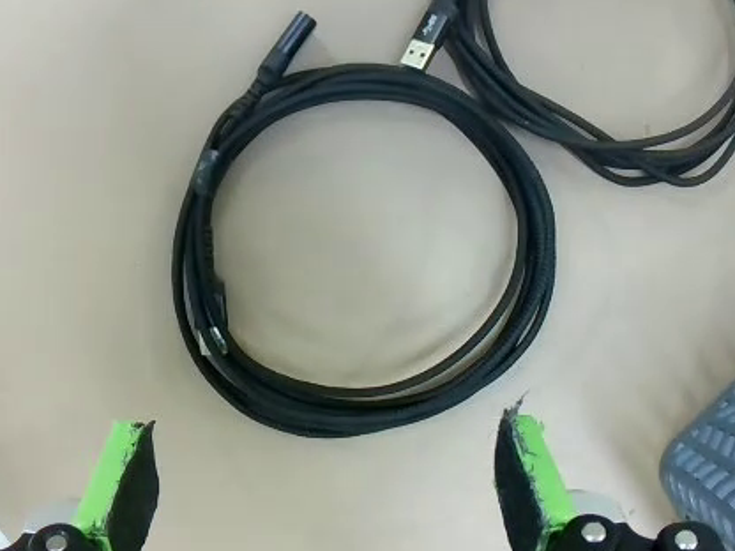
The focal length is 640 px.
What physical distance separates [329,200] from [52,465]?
0.633 feet

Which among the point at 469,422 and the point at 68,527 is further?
the point at 469,422

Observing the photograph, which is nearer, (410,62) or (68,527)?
(68,527)

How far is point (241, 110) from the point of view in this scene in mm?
273

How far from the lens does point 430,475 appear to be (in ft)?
0.94

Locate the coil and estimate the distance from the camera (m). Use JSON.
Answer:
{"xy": [536, 232], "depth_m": 0.273}

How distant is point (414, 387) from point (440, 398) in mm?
13

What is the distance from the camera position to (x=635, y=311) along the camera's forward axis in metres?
0.28

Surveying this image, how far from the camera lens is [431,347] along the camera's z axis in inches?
11.22

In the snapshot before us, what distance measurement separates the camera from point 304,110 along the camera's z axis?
283mm

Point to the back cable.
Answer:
(651, 165)

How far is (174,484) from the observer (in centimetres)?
28.6

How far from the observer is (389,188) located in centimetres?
28.4

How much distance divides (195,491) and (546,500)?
0.22 metres

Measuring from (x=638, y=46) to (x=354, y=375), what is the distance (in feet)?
0.69

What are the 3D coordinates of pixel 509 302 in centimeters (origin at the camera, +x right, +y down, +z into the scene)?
(6.4, 1.2, 28.1)

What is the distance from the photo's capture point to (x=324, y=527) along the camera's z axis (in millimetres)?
287

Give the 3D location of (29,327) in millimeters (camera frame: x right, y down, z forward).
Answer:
(-167, 27, 285)
